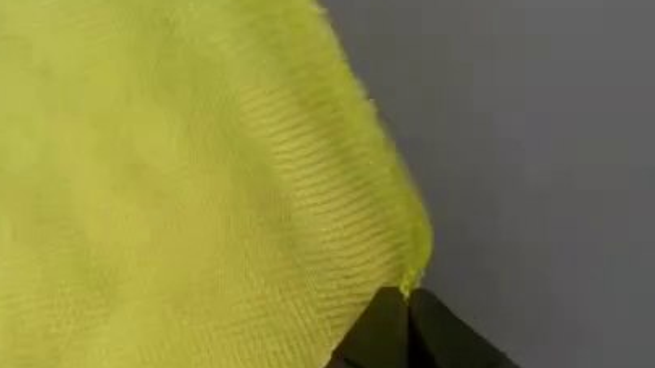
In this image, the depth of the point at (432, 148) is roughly thirteen centimetres.
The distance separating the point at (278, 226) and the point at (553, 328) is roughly seven centimetres.
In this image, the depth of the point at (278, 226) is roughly twelve centimetres.
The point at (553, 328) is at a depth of twelve centimetres.
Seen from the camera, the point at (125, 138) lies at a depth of thirteen centimetres.
